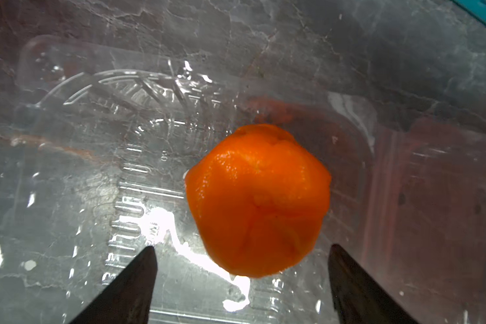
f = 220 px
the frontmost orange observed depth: 101 millimetres.
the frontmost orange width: 66 millimetres.
